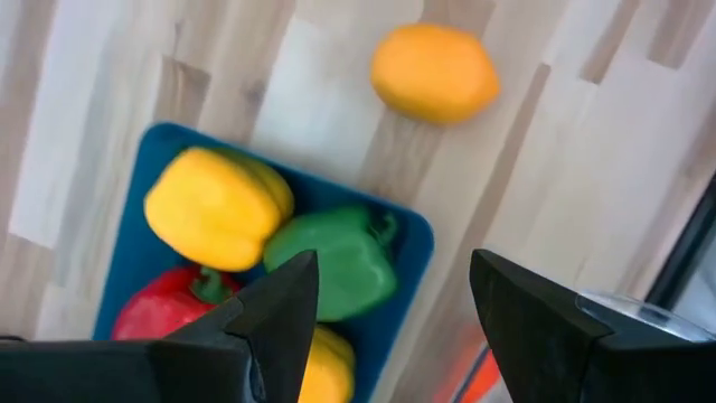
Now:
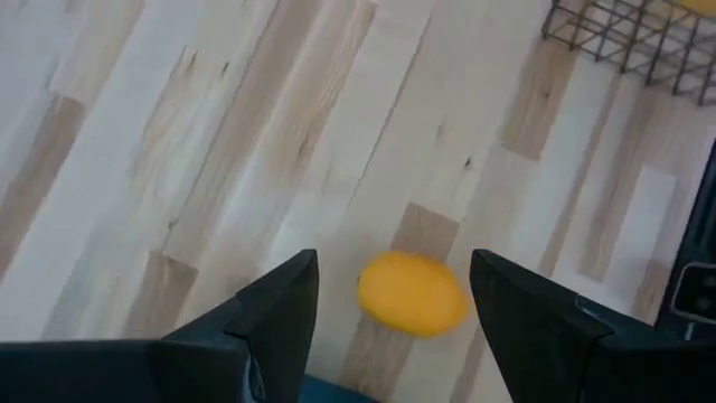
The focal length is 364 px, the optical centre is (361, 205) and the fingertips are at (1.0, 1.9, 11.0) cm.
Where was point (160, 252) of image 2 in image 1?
[172, 57]
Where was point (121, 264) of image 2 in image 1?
[136, 73]
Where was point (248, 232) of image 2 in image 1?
[258, 25]
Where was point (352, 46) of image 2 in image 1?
out of view
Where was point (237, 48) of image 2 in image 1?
out of view
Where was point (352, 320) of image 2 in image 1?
[372, 120]
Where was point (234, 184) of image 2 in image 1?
out of view
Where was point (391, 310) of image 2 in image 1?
[412, 89]
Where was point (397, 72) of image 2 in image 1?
out of view
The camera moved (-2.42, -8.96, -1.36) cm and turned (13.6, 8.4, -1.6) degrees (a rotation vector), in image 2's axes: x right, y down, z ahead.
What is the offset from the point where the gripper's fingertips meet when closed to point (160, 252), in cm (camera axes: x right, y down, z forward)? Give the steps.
In image 1: (172, 57)
Lens distortion: small
Without the rotation = (172, 57) rotated by (-13.6, -8.4, 1.6) degrees = (118, 136)
Shift in y = 136 - 252 = -116 px
Pixels from centre = 136 - 205 = -69 px
Depth = (focal length · move down - pixels from centre · move ahead) / shift = (364 · (-8.96) - (-69) · (-1.36)) / (-116) = (-3261.44 - 93.84) / (-116) = -3355.28 / (-116) = 28.9 cm
Right of the camera ≈ -16.1 cm
Down from the camera ≈ 3.8 cm
From the fingertips = (right, down, depth) - fingertips = (-16.1, 3.8, 28.9) - (1.0, 1.9, 11.0) = (-17.1, 1.9, 17.9) cm
Between the fingers? no
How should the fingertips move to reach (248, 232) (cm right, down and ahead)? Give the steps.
In image 1: (258, 25)
Lens distortion: small
Without the rotation = (258, 25) rotated by (-13.6, -8.4, 1.6) degrees = (213, 114)
Shift in y = 114 - 232 = -118 px
Pixels from centre = 114 - 205 = -91 px
Depth = (focal length · move down - pixels from centre · move ahead) / shift = (364 · (-8.96) - (-91) · (-1.36)) / (-118) = (-3261.44 - 123.76) / (-118) = -3385.2 / (-118) = 28.7 cm
Right of the camera = (x - centre x) · depth / focal length = (248 - 361) · 28.7 / 364 = -8.9 cm
Down from the camera = (y - centre y) · depth / focal length = (232 - 205) · 28.7 / 364 = 2.1 cm
From the fingertips = (right, down, depth) - fingertips = (-8.9, 2.1, 28.7) - (1.0, 1.9, 11.0) = (-9.9, 0.2, 17.7) cm
Between the fingers? no
